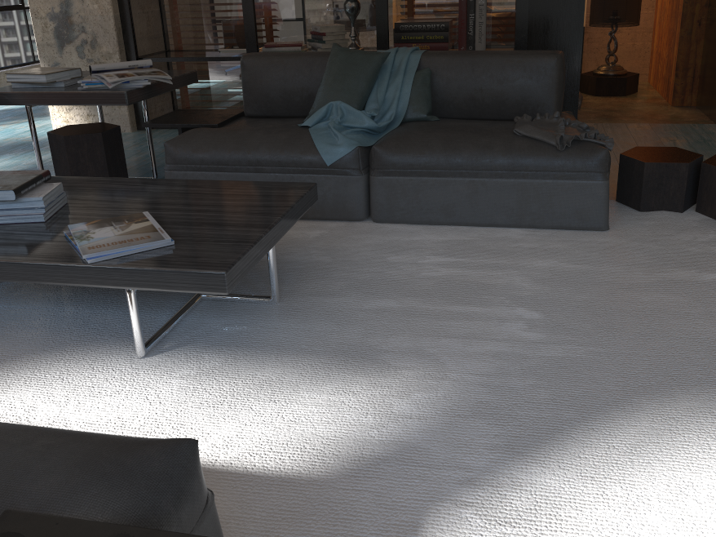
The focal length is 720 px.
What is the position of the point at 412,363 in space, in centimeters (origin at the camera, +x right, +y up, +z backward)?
(16, -28, -210)

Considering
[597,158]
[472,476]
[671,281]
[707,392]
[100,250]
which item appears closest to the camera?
[472,476]

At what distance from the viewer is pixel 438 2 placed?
17.3 ft

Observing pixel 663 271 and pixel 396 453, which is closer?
pixel 396 453

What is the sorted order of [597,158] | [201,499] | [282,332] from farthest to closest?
[597,158], [282,332], [201,499]

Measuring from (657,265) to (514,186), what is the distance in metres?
0.68

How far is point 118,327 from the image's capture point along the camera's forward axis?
237cm

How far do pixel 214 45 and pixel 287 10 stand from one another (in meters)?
0.69

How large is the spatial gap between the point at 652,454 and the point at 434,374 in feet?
2.01

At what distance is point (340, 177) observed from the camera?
10.6 feet

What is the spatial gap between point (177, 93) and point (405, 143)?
11.4ft

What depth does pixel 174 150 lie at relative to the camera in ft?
11.1

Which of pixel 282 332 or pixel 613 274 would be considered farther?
pixel 613 274

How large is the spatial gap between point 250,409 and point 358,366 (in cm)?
35

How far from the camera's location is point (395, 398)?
75.9 inches

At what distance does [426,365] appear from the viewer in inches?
82.1

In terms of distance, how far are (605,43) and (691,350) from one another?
8632 millimetres

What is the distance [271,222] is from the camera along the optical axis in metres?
2.35

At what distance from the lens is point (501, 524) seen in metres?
1.48

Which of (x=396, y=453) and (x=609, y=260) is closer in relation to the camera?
(x=396, y=453)

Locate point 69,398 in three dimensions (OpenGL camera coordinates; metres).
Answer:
(-0.78, -0.35, -1.99)

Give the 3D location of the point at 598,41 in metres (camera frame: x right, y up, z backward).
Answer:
(3.28, 3.09, -9.71)

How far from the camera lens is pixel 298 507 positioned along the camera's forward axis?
5.12ft
